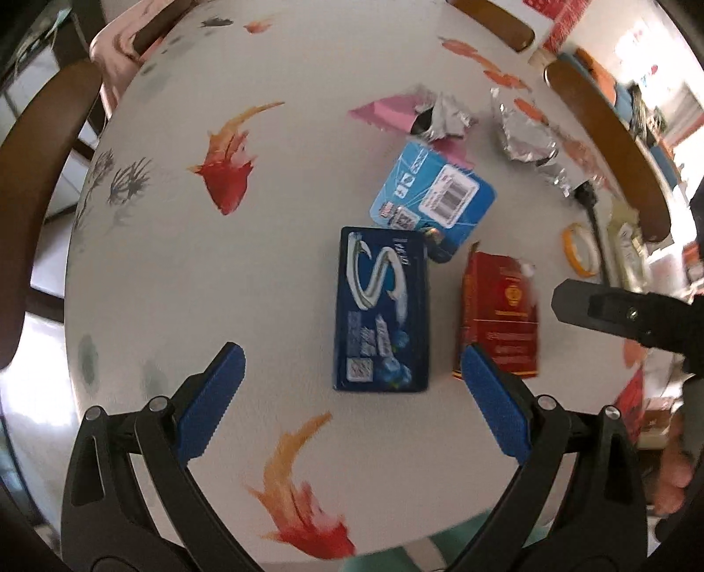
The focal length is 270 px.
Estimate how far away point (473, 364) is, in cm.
9.7
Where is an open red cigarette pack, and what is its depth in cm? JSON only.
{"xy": [500, 317], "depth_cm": 13.7}
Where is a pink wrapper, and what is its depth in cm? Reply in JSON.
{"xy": [387, 112], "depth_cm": 13.9}
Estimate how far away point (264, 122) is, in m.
0.189
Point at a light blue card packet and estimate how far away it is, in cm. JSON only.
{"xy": [434, 194], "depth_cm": 15.0}
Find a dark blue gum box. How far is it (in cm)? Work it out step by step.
Location: (381, 308)
Endpoints: (381, 393), (383, 229)
Span in pixels = sqrt((383 - 381)^2 + (393 - 229)^2) = 164 px
True span ≈ 8.7 cm
Depth = focal length * true span / span in pixels = 270 * 8.7 / 164 = 14.3 cm
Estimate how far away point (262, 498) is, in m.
0.110
